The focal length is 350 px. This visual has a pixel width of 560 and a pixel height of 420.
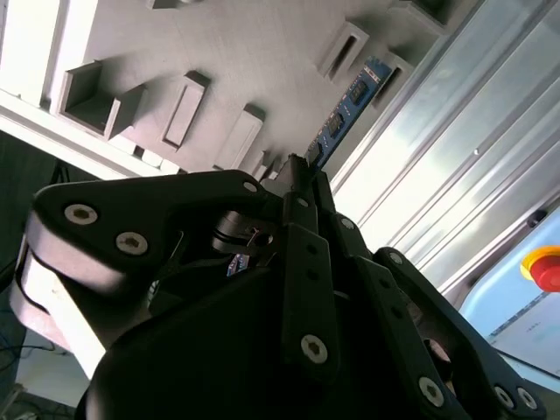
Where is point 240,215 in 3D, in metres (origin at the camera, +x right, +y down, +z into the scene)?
(-0.013, 0.003, 0.114)

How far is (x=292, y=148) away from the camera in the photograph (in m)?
0.28

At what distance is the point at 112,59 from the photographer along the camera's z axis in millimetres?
248

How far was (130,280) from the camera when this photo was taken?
7.0cm

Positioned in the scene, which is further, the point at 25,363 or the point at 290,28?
the point at 25,363

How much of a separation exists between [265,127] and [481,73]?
16.0 cm

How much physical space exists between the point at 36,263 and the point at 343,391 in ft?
0.23

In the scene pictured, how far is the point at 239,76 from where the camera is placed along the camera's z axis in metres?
0.25

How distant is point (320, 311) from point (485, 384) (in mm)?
46

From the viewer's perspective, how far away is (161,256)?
7.5 centimetres

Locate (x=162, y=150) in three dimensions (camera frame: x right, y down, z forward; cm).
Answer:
(-9.5, -4.7, 28.2)

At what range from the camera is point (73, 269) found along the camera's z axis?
7.0 cm

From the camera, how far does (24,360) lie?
5.327ft

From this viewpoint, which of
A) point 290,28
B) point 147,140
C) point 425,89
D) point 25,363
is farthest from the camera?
point 25,363

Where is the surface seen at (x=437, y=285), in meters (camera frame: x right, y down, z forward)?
(0.160, 0.079, 0.347)

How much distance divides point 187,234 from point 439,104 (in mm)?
228

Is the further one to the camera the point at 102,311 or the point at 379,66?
the point at 379,66

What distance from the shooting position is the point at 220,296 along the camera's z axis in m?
0.08

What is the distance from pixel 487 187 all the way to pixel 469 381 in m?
0.24

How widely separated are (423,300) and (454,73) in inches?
7.86

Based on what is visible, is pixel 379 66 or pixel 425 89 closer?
pixel 379 66

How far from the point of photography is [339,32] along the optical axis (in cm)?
22.9

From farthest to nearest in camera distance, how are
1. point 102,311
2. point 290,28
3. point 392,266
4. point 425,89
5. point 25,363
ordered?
point 25,363 → point 425,89 → point 290,28 → point 392,266 → point 102,311
